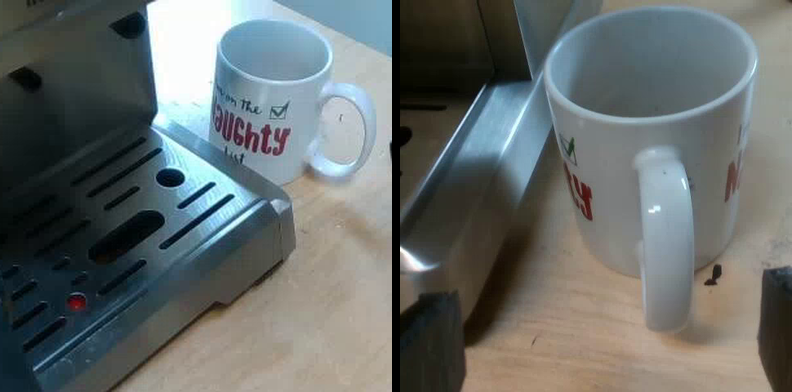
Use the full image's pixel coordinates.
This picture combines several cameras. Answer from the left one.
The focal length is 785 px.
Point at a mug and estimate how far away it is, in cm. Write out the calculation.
Pixel: (273, 92)
Endpoints: (291, 21), (291, 181)
Apparent size = 181 - 21 = 160 px
Real size ~ 11.5 cm
Distance = focal length * real size / apparent size = 785 * 11.5 / 160 = 56.4 cm
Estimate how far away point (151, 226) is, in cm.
47.5
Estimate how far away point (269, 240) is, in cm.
49.0
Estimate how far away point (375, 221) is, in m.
0.565
